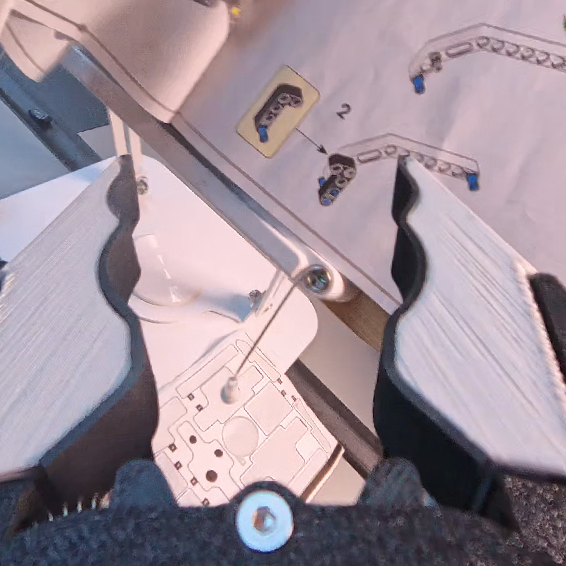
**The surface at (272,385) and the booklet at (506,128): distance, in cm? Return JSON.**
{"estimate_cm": 23}

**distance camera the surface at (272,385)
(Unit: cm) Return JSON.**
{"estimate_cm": 35}

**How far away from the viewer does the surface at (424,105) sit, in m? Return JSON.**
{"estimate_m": 0.17}

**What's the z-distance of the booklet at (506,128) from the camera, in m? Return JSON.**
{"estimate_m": 0.17}

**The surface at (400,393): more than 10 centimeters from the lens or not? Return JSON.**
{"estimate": false}

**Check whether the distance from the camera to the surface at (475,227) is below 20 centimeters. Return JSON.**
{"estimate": true}

